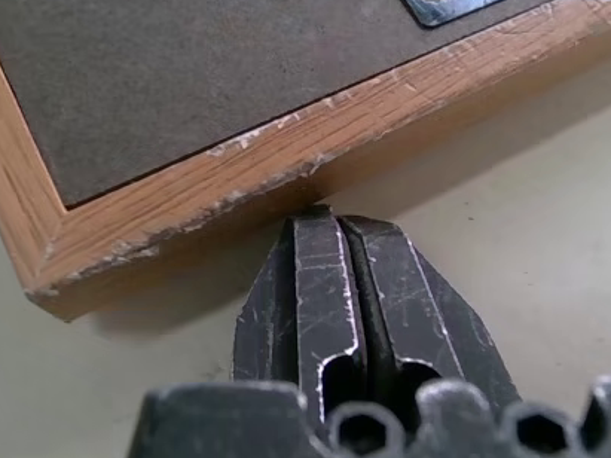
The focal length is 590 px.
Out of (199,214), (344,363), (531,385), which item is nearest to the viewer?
(344,363)

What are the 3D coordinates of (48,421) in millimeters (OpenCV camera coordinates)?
(-46, 34, 104)

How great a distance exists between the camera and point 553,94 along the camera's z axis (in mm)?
125

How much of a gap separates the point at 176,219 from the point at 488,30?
64mm

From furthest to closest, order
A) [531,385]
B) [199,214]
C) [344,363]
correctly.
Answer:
[531,385]
[199,214]
[344,363]

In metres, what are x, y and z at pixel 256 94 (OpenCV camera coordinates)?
(-0.008, -0.022, 0.094)

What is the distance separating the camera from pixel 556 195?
0.407 ft

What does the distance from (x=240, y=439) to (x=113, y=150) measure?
2.24 inches

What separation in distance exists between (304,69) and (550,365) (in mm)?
71

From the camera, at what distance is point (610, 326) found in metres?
0.114

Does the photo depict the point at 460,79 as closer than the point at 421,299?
No

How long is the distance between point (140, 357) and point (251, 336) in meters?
0.046

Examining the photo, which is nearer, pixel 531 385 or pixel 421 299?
pixel 421 299

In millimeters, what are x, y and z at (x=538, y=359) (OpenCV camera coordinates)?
(44, 24, 111)

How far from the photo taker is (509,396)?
0.062 m

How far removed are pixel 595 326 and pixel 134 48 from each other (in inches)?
3.91

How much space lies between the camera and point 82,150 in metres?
0.089

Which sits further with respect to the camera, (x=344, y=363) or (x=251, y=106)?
(x=251, y=106)

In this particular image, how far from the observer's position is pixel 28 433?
103 millimetres

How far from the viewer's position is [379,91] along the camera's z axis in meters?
0.098

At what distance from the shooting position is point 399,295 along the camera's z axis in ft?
0.243

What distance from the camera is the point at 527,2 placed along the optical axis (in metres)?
0.106
